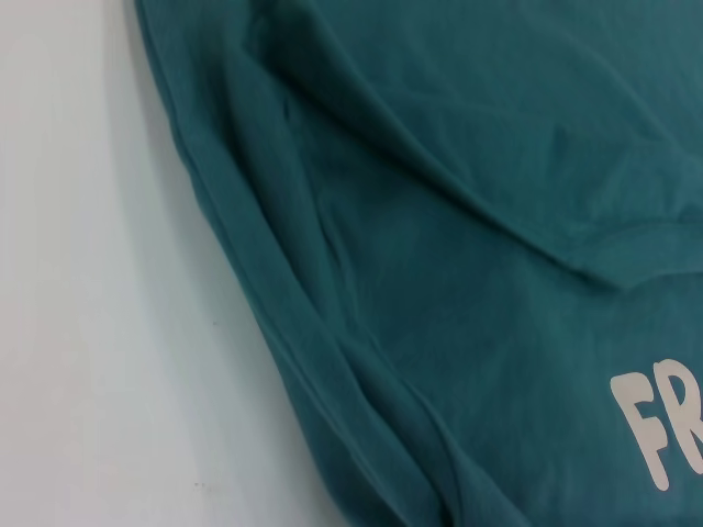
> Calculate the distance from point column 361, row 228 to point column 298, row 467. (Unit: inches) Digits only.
3.4
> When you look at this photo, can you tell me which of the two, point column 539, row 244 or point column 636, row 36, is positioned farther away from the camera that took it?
point column 636, row 36
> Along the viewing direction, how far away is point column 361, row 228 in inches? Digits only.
9.5
